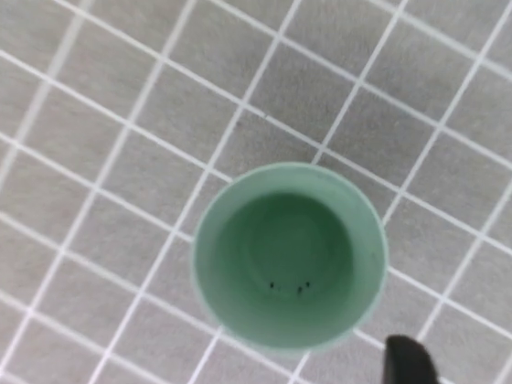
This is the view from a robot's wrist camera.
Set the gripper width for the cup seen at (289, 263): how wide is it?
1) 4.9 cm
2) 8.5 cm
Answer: 2
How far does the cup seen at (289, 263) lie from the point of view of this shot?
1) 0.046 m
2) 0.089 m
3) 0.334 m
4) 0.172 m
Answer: 3
